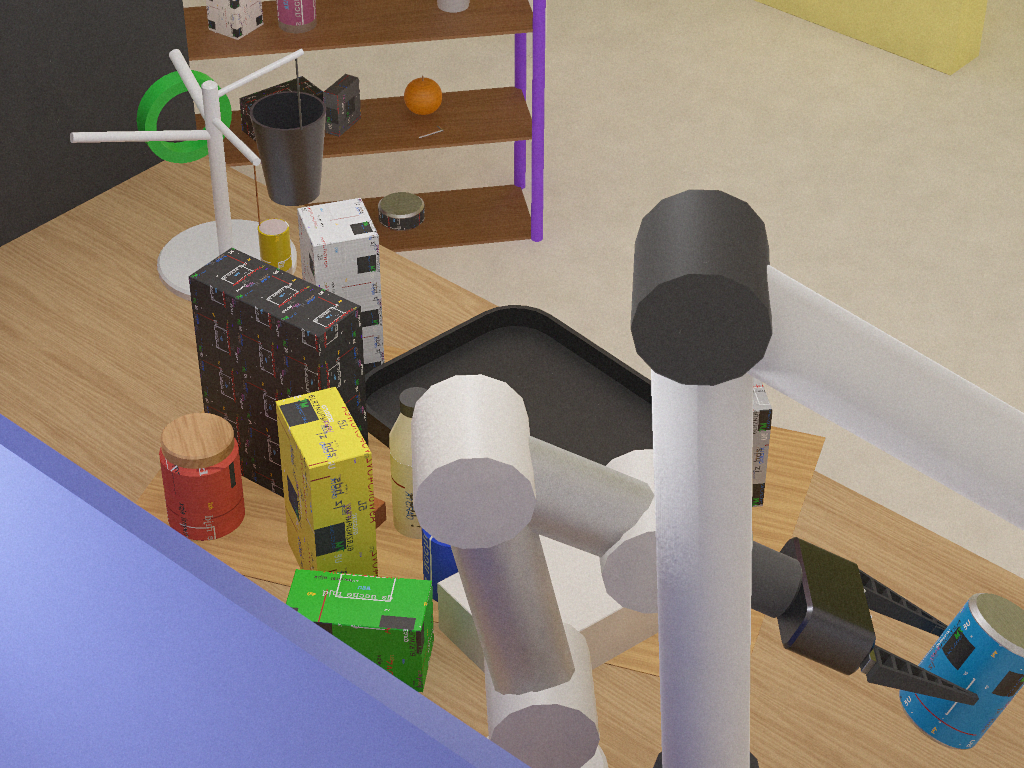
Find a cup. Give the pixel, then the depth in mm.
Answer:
(290, 145), 2272 mm

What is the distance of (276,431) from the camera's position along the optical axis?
6.401 ft

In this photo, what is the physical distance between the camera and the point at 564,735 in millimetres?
1599

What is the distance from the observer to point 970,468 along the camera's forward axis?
4.120 feet

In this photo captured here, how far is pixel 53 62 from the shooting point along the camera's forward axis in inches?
90.16

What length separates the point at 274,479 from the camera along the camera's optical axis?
6.545 feet

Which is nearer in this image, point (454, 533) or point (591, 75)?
point (454, 533)

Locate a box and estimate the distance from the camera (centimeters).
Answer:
(372, 617), 176.8 centimeters

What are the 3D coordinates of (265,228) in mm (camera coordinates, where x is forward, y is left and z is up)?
(2163, 259, 164)

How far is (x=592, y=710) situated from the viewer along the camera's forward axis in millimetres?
1601

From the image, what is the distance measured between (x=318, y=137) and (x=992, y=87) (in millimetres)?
2271

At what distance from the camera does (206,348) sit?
1952mm

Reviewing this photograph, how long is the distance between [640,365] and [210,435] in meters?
1.629

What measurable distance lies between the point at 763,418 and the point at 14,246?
0.926 metres

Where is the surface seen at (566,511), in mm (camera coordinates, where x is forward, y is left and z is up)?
(1495, -40, -93)

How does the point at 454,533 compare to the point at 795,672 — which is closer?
the point at 454,533

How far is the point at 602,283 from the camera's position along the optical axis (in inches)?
143.64

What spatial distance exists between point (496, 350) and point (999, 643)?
29.51 inches

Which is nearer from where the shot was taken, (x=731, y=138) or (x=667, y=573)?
(x=667, y=573)
